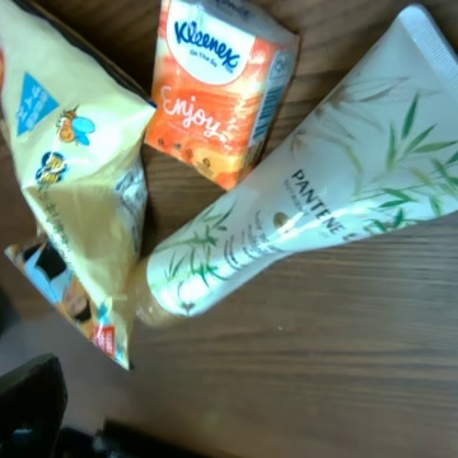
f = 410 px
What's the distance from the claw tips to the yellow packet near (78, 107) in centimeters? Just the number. 14.4
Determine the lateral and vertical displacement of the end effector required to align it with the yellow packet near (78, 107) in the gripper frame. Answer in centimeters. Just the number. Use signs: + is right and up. (-8.0, 4.4)
